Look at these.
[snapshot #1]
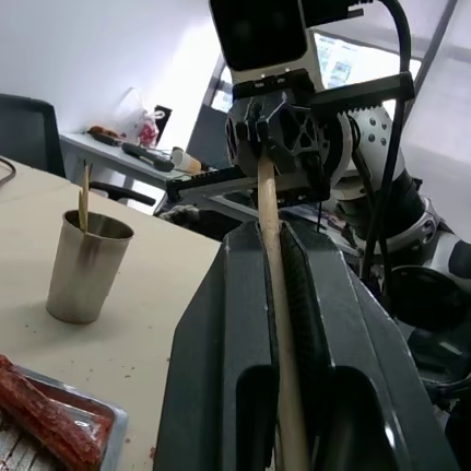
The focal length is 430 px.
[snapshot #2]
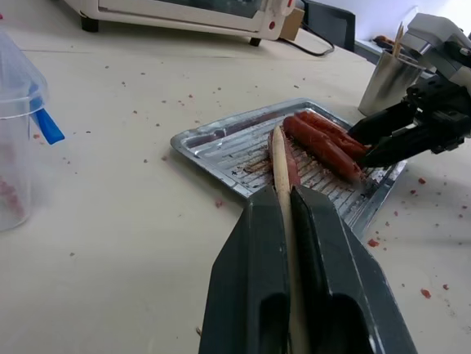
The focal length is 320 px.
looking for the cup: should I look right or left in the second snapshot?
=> Right.
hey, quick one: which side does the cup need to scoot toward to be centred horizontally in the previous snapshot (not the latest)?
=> Right.
